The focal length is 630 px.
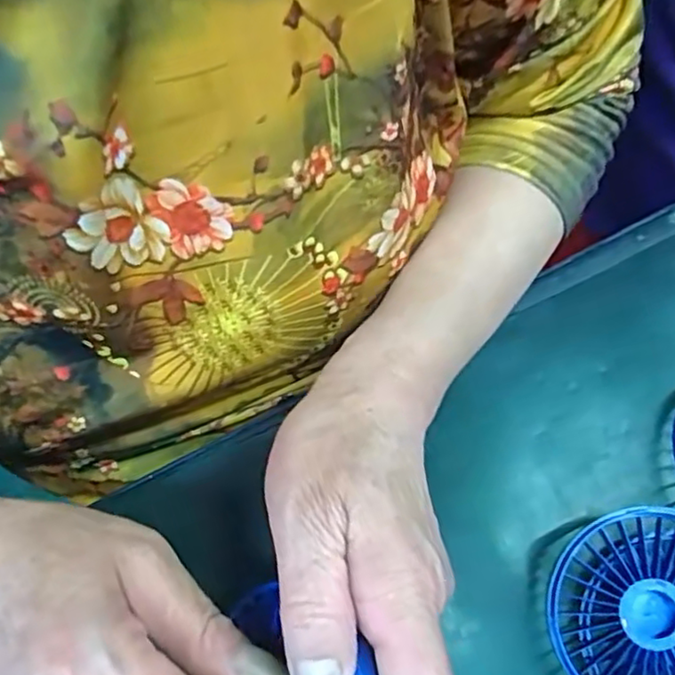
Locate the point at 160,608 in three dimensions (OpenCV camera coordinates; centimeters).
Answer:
(-5.4, 8.3, 18.2)

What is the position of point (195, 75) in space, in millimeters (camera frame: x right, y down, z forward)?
(-37, -66, 179)

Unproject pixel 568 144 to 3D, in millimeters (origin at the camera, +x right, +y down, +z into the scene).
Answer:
(98, -78, 284)

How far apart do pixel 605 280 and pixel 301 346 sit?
0.174m

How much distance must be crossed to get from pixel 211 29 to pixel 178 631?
164 millimetres

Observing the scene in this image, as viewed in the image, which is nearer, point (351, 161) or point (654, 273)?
point (351, 161)

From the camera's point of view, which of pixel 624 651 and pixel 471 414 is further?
pixel 471 414

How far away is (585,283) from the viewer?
332 millimetres

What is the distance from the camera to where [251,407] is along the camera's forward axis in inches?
11.94

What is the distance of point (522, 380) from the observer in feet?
1.011

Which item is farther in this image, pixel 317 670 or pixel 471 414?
pixel 471 414

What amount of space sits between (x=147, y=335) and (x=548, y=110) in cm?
18.6

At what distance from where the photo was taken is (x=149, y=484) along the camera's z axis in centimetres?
29.2

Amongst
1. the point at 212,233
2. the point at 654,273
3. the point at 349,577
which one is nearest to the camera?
the point at 349,577

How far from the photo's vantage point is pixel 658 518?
26.7 cm

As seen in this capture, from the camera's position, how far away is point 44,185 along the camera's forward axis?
0.174m

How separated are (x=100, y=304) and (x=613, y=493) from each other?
23.8 cm

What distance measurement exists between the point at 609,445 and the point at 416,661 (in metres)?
0.176

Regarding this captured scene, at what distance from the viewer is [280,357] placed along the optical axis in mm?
252

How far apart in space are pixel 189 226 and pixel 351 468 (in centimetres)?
9.0

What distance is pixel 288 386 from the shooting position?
0.300 meters

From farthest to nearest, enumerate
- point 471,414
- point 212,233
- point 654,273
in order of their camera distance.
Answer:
1. point 654,273
2. point 471,414
3. point 212,233

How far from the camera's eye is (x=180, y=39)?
174mm
